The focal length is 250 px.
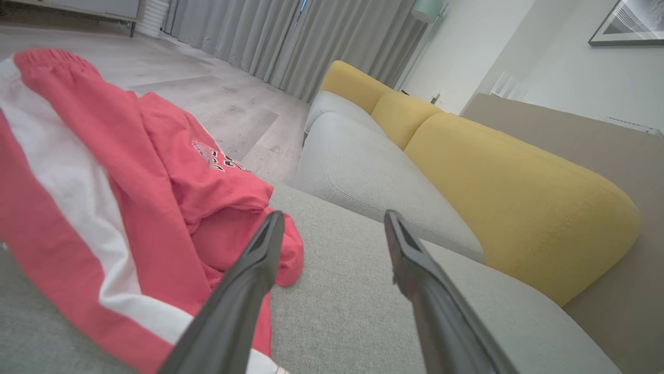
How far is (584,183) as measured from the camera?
26.01 inches

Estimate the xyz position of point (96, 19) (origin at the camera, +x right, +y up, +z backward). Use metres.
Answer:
(-2.041, 1.548, -2.055)

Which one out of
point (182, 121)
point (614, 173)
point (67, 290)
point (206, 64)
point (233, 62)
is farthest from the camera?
point (233, 62)

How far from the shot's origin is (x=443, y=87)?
7.144 ft

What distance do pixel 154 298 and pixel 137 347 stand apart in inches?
1.27

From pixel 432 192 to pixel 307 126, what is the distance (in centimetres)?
114.0

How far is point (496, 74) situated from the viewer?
5.497 feet

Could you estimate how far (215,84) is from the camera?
6.895 feet

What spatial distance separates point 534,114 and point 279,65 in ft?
9.589

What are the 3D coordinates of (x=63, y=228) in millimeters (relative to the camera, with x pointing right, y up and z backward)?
(-161, -18, -145)

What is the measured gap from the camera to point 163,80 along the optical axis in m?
1.628

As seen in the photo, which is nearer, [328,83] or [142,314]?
[142,314]

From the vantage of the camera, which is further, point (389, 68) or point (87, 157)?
point (389, 68)

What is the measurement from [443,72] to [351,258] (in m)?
2.494

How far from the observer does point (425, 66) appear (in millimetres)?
2735

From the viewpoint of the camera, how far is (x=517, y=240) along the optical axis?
0.740 metres

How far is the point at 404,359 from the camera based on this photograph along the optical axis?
23.1cm

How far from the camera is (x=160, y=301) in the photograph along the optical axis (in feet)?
0.537

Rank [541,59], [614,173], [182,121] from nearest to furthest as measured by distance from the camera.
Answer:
[182,121] < [614,173] < [541,59]

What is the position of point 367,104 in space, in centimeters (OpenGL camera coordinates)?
(36.7, 99.6, -266.7)

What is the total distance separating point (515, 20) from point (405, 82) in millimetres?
1526

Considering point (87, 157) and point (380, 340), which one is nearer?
point (87, 157)

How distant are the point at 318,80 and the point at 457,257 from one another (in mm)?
3328
